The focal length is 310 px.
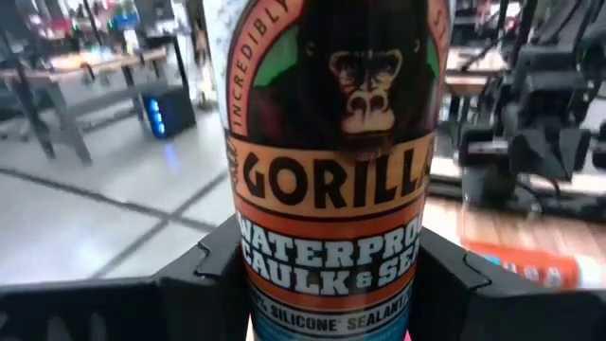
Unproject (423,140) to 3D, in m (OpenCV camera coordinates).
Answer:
(0.024, -0.007, 0.063)

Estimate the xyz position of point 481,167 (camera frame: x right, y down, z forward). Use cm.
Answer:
(25.6, -0.9, 44.3)

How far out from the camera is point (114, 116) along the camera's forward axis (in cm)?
342.9

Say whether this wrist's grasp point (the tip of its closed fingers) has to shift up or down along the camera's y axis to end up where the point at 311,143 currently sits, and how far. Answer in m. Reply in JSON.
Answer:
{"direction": "up", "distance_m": 0.025}

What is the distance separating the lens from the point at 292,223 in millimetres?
62

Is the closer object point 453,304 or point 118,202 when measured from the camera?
point 453,304

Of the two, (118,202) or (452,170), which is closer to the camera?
(452,170)

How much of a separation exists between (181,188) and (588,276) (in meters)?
2.392

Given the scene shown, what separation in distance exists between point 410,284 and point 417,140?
3.5 centimetres

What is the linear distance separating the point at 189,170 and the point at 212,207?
0.700 metres

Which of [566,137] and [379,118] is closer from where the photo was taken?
[379,118]

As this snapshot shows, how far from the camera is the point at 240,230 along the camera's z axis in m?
0.073

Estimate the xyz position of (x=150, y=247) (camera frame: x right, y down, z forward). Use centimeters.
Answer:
(-91.7, 43.7, 179.8)

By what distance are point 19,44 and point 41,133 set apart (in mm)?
764

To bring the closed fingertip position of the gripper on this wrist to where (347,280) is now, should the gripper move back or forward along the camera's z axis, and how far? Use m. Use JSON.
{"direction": "back", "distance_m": 0.044}

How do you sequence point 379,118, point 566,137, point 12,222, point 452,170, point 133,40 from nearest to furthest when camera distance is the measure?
point 379,118
point 566,137
point 452,170
point 12,222
point 133,40

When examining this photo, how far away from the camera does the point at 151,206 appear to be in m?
2.179

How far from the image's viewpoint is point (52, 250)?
1.813 meters

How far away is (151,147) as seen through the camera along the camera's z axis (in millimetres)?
3172

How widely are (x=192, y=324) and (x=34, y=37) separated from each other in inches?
143.08

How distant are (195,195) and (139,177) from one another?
67.0cm

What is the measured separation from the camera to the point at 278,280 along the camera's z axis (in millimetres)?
67

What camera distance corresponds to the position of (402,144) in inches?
2.38

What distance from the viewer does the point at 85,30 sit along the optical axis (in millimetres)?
3064

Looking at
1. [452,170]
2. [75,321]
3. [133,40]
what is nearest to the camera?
[75,321]

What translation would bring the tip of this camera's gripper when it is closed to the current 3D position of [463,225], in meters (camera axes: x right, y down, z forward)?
(0.284, 0.078, 0.458)

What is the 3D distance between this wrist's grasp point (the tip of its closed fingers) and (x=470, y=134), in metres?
0.379
